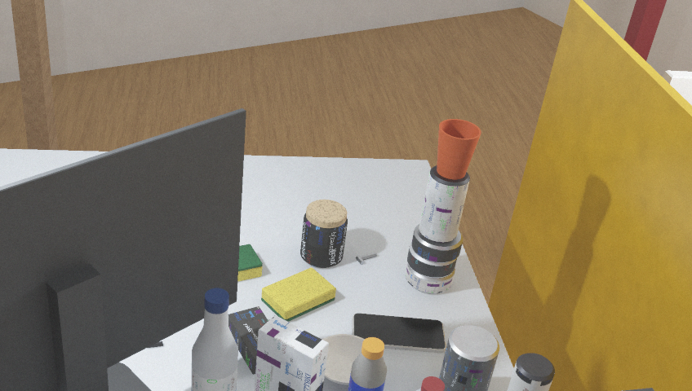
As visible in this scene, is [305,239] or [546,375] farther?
[305,239]

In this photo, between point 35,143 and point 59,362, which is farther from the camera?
point 35,143

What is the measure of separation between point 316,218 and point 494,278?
5.110 feet

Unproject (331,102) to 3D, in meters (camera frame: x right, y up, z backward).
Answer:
(-0.067, 0.436, -3.829)

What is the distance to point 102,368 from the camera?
3.381ft

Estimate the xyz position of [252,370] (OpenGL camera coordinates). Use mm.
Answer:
(-139, -261, -1224)

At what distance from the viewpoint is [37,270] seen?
918mm

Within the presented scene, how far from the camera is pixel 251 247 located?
1.441m

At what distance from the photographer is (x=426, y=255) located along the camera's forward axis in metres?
1.387

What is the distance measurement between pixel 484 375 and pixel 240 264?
1.513 feet

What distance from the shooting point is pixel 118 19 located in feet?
12.403

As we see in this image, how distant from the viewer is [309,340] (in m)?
1.049

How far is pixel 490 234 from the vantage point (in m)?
3.062

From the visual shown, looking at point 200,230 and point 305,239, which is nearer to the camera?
point 200,230

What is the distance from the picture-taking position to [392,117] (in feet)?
12.356

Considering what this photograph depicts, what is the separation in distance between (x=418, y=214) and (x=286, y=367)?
2.124 ft

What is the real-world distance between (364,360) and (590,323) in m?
0.631
